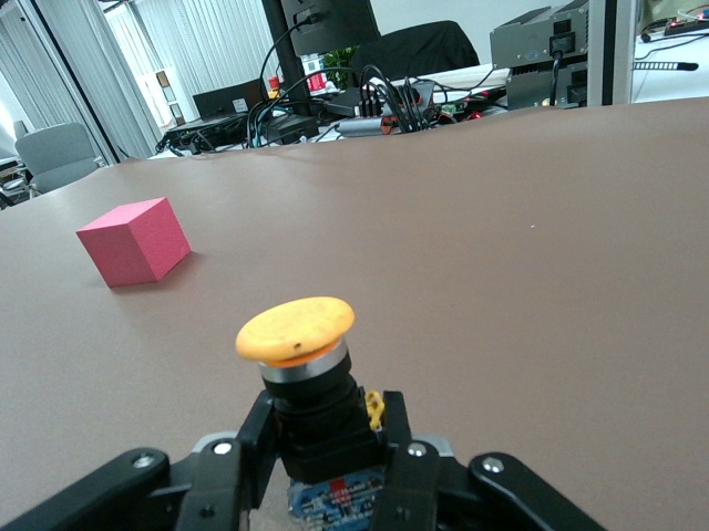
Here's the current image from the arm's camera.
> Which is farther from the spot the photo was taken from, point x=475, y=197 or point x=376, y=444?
I think point x=475, y=197.
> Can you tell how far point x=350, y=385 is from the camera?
The camera is 13.3 cm from point x=350, y=385.
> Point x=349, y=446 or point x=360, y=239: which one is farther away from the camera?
It would be point x=360, y=239.
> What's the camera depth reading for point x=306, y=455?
The camera is 12.9 cm from point x=306, y=455.
